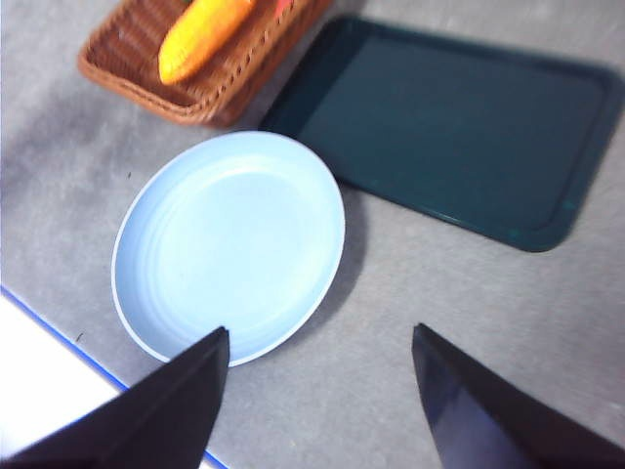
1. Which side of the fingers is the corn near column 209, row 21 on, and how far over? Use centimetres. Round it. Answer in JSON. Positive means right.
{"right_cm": -11}
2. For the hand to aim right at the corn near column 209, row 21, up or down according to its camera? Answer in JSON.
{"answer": "up"}
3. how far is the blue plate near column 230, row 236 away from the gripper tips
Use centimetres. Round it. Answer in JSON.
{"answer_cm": 27}
